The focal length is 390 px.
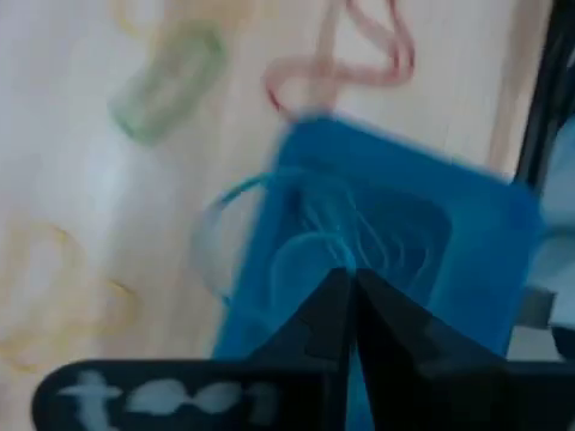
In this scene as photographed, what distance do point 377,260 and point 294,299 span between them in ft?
0.176

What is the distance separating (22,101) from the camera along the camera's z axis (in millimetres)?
219

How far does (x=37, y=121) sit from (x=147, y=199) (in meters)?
0.071

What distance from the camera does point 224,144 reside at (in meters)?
0.223

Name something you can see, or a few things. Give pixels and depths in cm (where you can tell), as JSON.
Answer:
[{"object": "pale band", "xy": [235, 234]}, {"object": "bin", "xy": [461, 241], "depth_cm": 21.2}]

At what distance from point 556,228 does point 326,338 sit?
9.25 inches

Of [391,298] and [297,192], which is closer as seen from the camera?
[391,298]

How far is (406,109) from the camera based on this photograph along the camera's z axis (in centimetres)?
22.6

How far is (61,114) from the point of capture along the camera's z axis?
0.220 m

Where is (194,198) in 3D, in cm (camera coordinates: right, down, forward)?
(-5.2, -1.0, 22.3)

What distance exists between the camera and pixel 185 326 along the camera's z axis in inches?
8.85

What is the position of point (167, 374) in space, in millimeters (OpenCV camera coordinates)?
(-11, 15, 36)

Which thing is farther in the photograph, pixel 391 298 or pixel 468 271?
pixel 468 271

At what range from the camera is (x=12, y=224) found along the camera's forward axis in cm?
22.1

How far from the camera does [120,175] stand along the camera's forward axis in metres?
0.222

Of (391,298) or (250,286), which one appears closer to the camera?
(391,298)

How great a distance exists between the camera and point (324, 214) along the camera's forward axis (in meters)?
0.224

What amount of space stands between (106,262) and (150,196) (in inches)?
1.73
